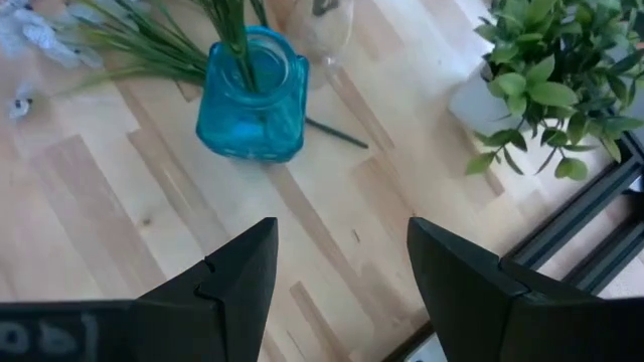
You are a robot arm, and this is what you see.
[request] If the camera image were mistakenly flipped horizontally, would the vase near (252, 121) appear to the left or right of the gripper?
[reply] right
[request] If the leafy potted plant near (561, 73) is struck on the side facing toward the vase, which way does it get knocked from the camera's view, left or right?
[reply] right
